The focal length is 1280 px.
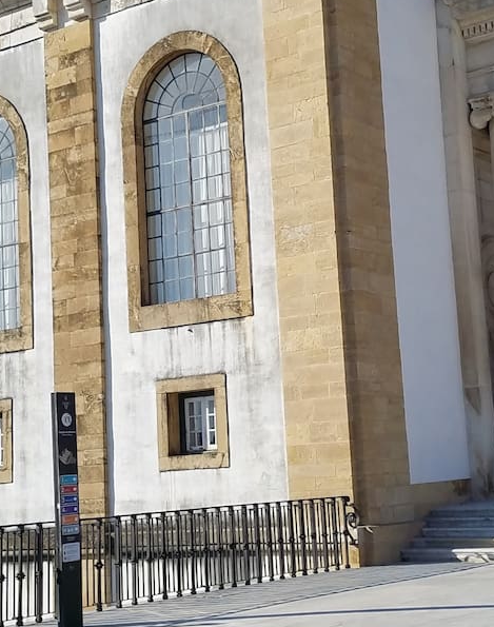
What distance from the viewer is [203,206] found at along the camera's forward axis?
72.9 feet

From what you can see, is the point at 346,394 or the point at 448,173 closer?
the point at 346,394

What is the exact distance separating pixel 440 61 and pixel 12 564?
12.0 m

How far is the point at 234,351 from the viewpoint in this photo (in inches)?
831

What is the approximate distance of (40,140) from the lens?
2463 centimetres

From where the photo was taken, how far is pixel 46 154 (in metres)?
24.4

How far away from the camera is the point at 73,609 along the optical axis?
13.4 metres

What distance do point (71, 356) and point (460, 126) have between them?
8.21m

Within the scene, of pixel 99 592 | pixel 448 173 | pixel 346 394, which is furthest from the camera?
pixel 448 173

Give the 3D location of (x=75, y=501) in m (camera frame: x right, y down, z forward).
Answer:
(-1.85, 2.02, 13.83)

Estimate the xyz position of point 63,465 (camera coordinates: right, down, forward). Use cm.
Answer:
(-196, 162, 1376)

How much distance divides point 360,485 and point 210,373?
3.44m

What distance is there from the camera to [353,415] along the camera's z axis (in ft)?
64.0

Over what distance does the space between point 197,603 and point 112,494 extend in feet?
24.9

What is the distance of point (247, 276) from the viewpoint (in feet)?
69.1

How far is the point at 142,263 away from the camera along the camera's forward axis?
897 inches

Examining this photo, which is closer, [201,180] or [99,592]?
[99,592]

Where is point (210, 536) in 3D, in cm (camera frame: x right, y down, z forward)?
(-54, 326, 1876)

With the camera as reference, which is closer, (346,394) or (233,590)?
(233,590)

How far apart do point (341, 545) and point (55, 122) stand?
1012 cm

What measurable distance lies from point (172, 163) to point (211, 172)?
1008 millimetres

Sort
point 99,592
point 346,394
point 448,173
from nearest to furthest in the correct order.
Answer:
point 99,592 < point 346,394 < point 448,173

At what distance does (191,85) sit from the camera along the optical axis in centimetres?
2277
